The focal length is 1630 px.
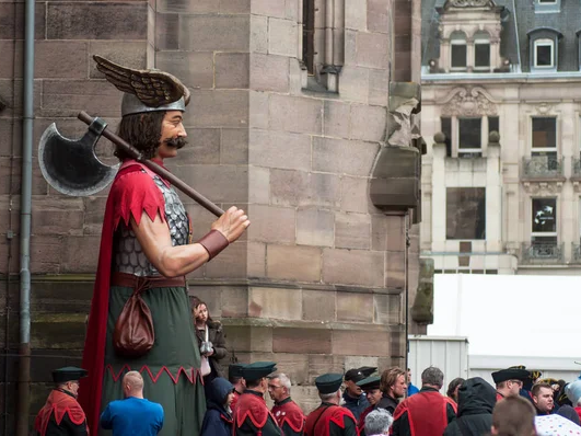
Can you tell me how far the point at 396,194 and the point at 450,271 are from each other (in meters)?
42.1

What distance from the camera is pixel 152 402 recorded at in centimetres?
795

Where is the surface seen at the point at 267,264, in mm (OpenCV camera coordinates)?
(-204, 413, 14438)

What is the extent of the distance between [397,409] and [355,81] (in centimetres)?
409

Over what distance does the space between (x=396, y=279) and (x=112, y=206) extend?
7.65m

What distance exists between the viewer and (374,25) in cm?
1547

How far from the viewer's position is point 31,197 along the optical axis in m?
14.2

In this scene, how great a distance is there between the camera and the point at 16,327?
46.0ft

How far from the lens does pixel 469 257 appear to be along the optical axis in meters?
57.4

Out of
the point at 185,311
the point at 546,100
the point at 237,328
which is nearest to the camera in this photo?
the point at 185,311

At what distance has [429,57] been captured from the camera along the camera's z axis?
58645 millimetres

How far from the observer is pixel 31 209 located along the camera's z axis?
46.4 ft

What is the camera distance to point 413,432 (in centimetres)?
1197

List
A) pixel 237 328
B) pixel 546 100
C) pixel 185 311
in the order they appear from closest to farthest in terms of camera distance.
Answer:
pixel 185 311, pixel 237 328, pixel 546 100

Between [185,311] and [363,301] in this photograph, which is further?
[363,301]

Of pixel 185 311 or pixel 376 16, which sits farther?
pixel 376 16

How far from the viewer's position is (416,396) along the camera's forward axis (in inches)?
482

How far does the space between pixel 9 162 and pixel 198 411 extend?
648 centimetres

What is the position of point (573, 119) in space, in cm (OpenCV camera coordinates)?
(999, -345, 5726)

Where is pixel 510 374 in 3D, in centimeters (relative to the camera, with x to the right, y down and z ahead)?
(167, 118, 1232)

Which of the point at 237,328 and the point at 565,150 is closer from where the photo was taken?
the point at 237,328

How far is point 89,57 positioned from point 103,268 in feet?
21.1

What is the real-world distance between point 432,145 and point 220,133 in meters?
43.5
